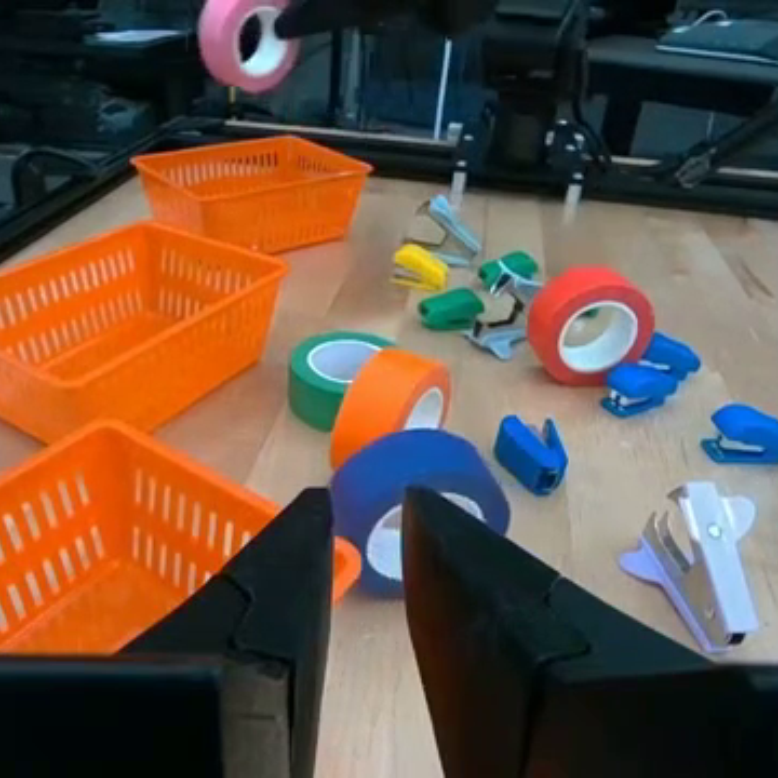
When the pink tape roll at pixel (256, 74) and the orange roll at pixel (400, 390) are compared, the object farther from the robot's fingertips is the pink tape roll.
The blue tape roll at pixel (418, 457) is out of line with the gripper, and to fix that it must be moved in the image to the left.
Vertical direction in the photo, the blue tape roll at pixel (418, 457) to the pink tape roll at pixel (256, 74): up.
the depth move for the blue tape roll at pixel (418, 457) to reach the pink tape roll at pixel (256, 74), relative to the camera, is farther
